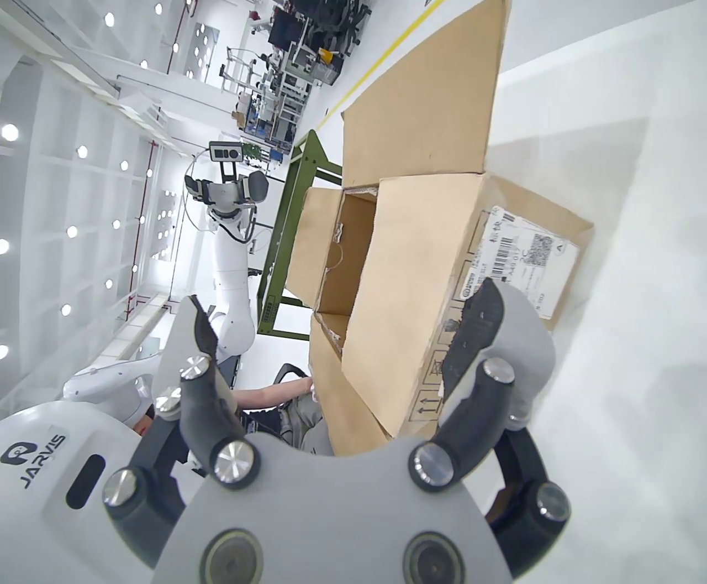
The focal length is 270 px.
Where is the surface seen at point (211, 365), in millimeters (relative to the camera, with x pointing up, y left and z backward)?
(-26, 42, -83)

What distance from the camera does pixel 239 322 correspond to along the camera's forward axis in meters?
0.647

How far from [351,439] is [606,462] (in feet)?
0.810

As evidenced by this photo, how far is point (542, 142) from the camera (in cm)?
29.8

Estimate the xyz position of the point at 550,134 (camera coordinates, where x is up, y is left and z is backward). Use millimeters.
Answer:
(179, -249, -289)

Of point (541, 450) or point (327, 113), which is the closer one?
point (541, 450)

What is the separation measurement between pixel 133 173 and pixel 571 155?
8.027 m

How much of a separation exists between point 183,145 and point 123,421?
765.7cm

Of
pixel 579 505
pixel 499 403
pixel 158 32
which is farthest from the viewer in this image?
pixel 158 32

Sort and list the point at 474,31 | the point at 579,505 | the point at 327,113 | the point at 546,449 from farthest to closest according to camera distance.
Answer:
1. the point at 327,113
2. the point at 546,449
3. the point at 579,505
4. the point at 474,31

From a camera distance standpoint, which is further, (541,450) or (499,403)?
(541,450)

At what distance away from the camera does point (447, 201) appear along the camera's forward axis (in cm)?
20.9

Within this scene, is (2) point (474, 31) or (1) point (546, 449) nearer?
(2) point (474, 31)

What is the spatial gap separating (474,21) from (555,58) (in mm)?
221

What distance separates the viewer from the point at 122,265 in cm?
617.7

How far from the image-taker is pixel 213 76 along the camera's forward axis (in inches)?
217.21

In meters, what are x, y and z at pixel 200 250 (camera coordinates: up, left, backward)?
(0.806, 3.442, -6.307)

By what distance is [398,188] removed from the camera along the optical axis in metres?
0.265

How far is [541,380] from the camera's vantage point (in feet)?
0.245

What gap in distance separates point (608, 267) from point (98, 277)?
7.661 meters

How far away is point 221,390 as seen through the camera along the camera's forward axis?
0.079 m

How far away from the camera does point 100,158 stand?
4.852 meters

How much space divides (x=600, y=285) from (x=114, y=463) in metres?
0.592
